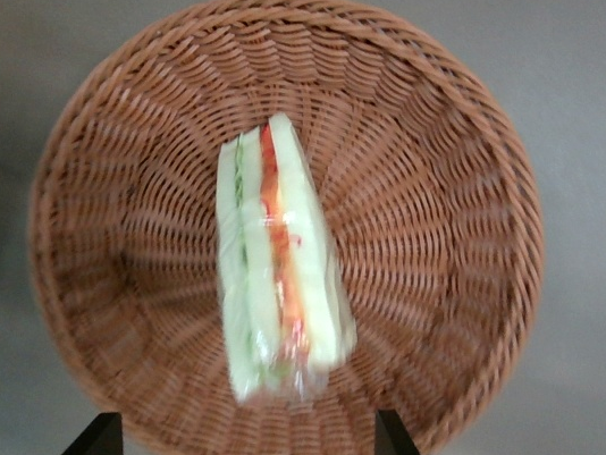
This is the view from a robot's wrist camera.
> If you measured from the camera, would the point at (x=299, y=289) or the reddish-brown wicker basket at pixel (x=160, y=115) be closer?
the point at (x=299, y=289)
> please estimate depth for the point at (x=582, y=284)
(Unit: millimeters)
approximately 292 millimeters
> Range to the point at (x=76, y=77), in millimeters?
approximately 297 millimeters
